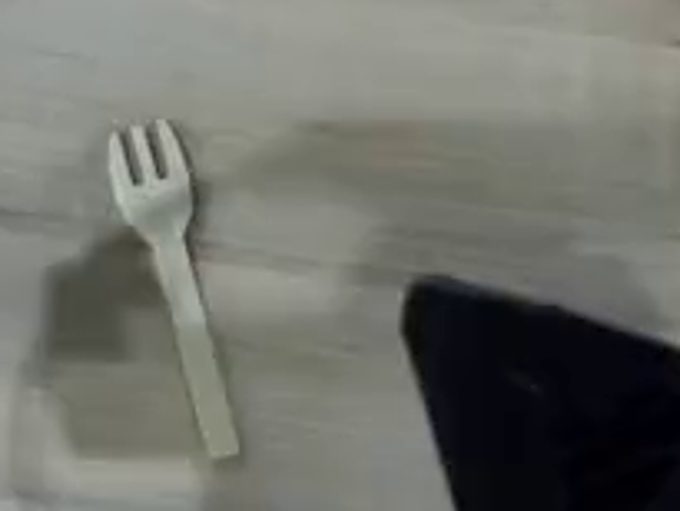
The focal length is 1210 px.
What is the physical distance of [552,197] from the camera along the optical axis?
1.348ft

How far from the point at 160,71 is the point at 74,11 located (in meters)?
0.04

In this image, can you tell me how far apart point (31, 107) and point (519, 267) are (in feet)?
0.55

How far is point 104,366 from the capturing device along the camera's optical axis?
397mm

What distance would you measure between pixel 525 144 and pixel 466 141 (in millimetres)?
19

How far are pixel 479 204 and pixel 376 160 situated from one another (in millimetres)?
36

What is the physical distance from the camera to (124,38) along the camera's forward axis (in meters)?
0.39

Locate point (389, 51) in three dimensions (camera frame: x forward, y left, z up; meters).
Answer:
(0.403, -0.015, 0.067)

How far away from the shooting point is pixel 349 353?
0.41m

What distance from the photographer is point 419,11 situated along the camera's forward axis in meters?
0.40

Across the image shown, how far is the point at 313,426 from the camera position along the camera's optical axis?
0.41m

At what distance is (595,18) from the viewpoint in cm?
41.0

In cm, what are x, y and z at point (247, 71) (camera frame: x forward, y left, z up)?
(39.8, 3.1, 6.1)

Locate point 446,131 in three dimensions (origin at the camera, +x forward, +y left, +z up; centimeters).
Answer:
(40.6, -3.3, 4.1)

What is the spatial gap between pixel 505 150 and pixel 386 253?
0.05m

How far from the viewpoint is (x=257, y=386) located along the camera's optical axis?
403 mm

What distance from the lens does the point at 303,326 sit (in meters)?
0.40

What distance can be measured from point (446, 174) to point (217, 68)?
0.269 ft
